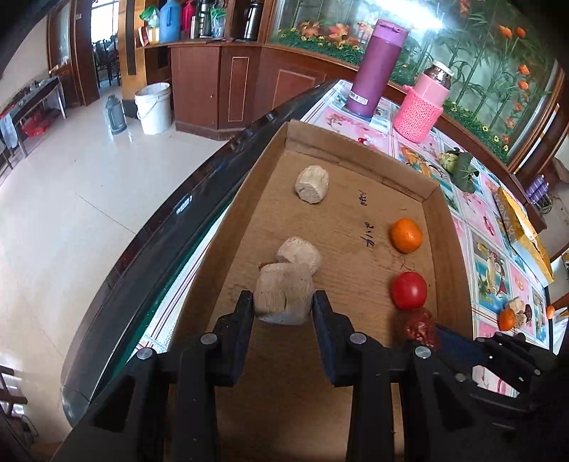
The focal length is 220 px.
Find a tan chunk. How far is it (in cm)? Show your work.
Location: (311, 186)
Edge pixels: (298, 176), (327, 190)
Apparent size = √((327 - 298)² + (190 - 176)²) = 32 px
Actual size ≈ 2.8 cm
Depth = focal length · actual size / apparent size = 220 · 2.8 / 32 = 19.2 cm
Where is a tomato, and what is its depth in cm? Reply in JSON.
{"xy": [409, 286], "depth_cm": 14.2}
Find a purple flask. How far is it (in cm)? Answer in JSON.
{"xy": [364, 92], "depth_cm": 32.9}
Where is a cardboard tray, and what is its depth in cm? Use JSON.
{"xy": [283, 411], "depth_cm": 10.6}
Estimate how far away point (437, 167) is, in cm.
33.2
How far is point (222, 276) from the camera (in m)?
0.141
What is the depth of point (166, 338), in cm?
11.9
